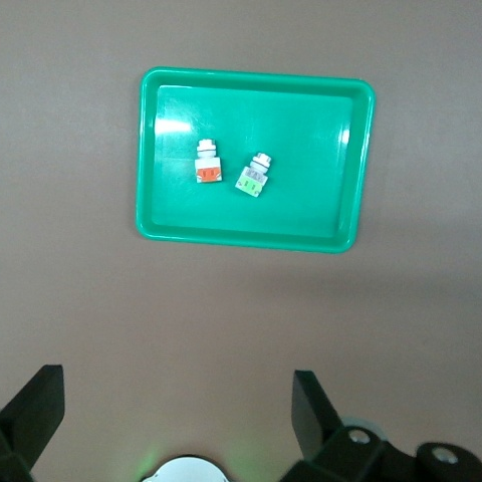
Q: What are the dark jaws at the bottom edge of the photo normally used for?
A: They are used for gripping and picking up objects.
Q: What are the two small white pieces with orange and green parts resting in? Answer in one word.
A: Tray
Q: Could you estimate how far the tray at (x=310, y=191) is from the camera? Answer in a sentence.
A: As far as I can tell, the tray at (x=310, y=191) is 60.5cm from the camera.
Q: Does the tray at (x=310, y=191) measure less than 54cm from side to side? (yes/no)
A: Yes
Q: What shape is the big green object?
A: It is a rectangle with rounded corners.
